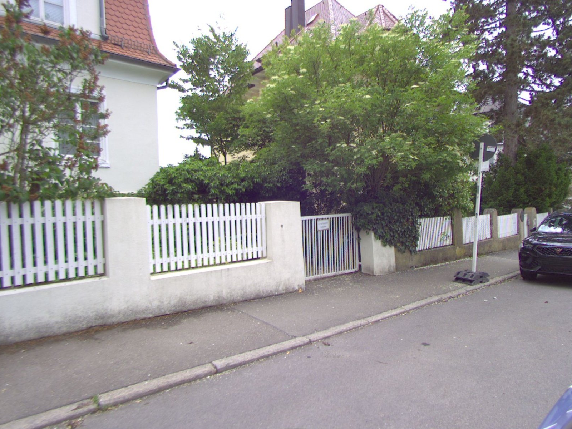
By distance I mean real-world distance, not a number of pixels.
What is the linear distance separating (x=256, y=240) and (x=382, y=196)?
347 cm

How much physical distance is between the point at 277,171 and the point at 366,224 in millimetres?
2418

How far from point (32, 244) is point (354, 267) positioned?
20.6 feet

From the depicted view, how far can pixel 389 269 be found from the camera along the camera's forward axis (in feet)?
27.5

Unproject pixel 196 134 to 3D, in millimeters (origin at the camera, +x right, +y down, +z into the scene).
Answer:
(-3377, -2904, 13499)

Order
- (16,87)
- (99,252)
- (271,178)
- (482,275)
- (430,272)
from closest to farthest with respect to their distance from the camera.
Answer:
(16,87), (99,252), (482,275), (430,272), (271,178)

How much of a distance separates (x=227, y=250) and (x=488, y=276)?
5804mm

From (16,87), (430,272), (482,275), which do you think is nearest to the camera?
(16,87)

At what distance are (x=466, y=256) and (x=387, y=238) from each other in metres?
4.10

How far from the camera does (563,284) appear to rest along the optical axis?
24.5 feet

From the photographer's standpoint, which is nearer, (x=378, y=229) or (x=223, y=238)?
(x=223, y=238)

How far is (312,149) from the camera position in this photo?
9034 millimetres

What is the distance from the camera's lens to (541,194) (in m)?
16.0

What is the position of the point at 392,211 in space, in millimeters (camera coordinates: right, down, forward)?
(2513, -68, 8295)

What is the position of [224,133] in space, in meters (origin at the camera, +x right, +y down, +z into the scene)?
(-2.34, -2.96, 13.51)

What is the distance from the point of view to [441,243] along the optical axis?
1020 centimetres

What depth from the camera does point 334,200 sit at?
9.74 metres

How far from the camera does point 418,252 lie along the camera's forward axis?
30.4 ft

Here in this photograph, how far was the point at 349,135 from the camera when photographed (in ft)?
31.5

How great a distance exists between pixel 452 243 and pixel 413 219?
8.30 ft

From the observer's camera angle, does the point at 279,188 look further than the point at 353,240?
Yes

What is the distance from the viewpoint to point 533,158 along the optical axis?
1699 centimetres

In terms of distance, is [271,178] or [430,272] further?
[271,178]
